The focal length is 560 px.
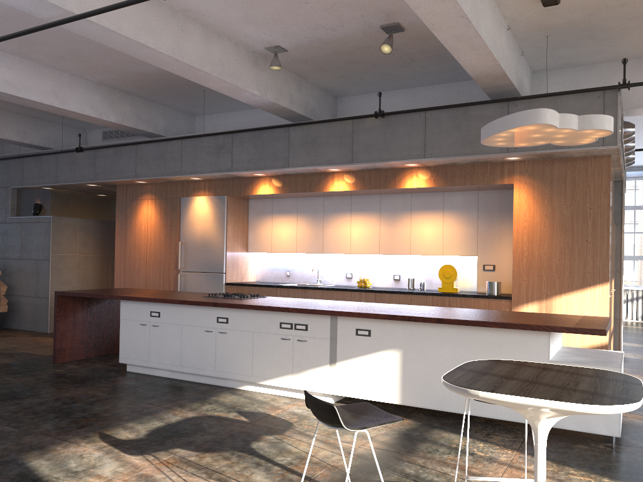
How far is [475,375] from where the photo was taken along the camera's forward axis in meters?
2.58

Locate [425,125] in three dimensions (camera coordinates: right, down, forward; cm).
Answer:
(99, -158, 688)

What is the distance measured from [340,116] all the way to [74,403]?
544cm

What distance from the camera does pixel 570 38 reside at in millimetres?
6177

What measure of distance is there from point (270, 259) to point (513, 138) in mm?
5178

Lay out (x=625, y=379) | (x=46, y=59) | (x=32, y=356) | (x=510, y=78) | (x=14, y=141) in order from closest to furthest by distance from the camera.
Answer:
(x=625, y=379) < (x=510, y=78) < (x=46, y=59) < (x=32, y=356) < (x=14, y=141)

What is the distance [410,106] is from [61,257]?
699 cm

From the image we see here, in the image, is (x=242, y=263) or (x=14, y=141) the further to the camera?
(x=14, y=141)

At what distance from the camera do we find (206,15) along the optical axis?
227 inches

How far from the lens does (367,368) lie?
540 cm

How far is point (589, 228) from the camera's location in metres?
6.44

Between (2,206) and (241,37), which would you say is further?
(2,206)

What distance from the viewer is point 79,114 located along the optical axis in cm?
800

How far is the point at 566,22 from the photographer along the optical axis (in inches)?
227

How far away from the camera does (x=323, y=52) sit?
6741 millimetres

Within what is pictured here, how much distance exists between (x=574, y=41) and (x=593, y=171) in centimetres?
148

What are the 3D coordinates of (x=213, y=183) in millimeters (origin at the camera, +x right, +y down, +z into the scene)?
(-2137, -1132, 9041)

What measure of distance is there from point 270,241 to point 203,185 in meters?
1.44

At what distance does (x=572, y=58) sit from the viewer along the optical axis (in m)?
6.77

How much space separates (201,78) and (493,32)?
3.19 meters

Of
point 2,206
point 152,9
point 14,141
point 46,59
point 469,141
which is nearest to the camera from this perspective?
point 152,9

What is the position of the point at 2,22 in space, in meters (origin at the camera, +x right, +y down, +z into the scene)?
(-3.74, -2.51, 6.06)

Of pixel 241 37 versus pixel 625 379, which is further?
pixel 241 37
